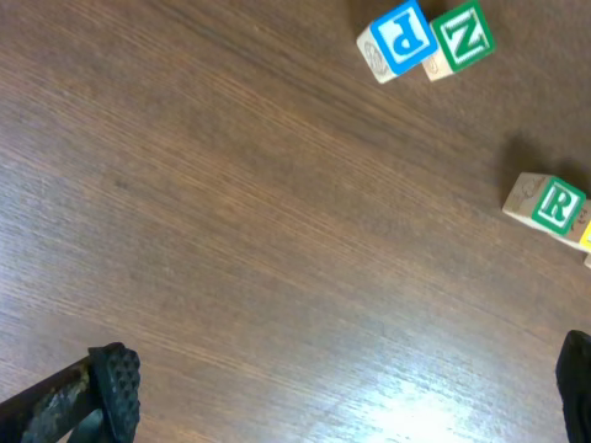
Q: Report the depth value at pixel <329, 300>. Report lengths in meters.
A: 0.264 meters
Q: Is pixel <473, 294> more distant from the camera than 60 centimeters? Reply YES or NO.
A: NO
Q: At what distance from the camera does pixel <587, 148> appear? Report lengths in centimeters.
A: 25.9 centimeters
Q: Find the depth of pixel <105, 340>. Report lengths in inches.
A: 10.1 inches
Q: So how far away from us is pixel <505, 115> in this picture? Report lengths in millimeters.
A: 251 millimeters
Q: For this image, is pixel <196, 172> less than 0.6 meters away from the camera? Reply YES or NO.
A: YES
